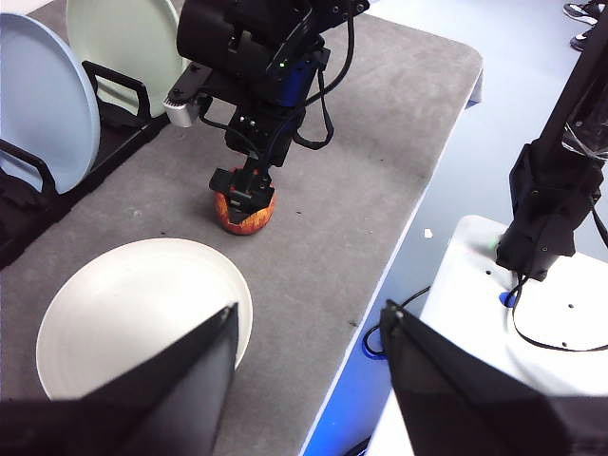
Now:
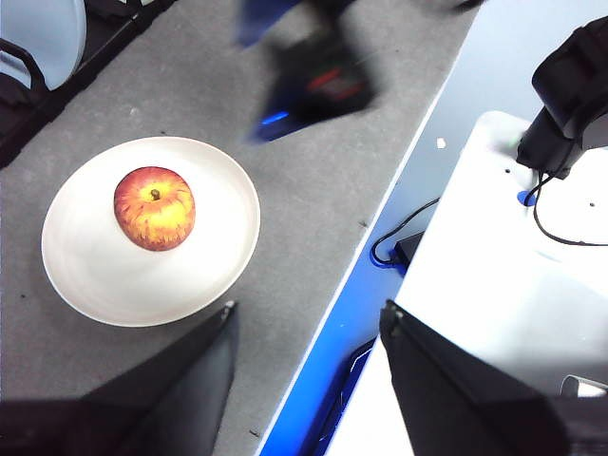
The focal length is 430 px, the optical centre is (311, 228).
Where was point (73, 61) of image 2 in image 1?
[85, 167]
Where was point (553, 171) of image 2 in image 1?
[530, 273]
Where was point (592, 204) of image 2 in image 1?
[571, 306]
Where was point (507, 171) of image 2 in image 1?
[488, 272]
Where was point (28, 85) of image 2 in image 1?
[39, 190]
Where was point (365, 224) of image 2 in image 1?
[355, 324]
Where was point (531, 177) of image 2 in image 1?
[511, 278]
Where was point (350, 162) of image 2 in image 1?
[339, 262]
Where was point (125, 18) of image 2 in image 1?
[135, 129]
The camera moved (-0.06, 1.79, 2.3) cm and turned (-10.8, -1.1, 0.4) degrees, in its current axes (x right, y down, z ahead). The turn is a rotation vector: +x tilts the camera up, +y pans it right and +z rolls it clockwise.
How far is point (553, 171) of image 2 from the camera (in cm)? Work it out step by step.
In image 1: (530, 273)
Lens distortion: small
Corrected for the turn = (530, 273) rotated by (10.8, 1.1, -0.4) degrees = (540, 190)
Shift in y = 190 - 171 = 19 px
Pixels from centre = 190 - 228 = -38 px
Depth = (focal length · move down - pixels from centre · move ahead) / shift = (430 · 1.79 - (-38) · 2.3) / 19 = (769.7 - (-87.4)) / 19 = 857.1 / 19 = 45.1 cm
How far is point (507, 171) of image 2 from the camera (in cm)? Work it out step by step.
In image 1: (488, 272)
Lens distortion: small
Corrected for the turn = (488, 272) rotated by (10.8, 1.1, -0.4) degrees = (498, 189)
Shift in y = 189 - 171 = 18 px
Pixels from centre = 189 - 228 = -39 px
Depth = (focal length · move down - pixels from centre · move ahead) / shift = (430 · 1.79 - (-39) · 2.3) / 18 = (769.7 - (-89.7)) / 18 = 859.4 / 18 = 47.7 cm
